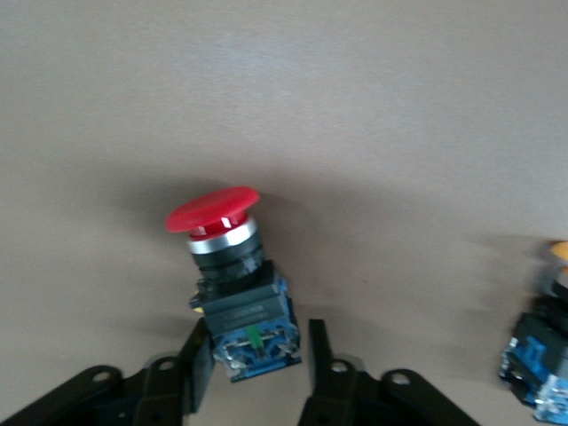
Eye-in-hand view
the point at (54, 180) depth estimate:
6 inches
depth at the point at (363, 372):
5 inches
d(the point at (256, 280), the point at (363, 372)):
2 inches
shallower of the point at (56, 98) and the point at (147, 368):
the point at (147, 368)
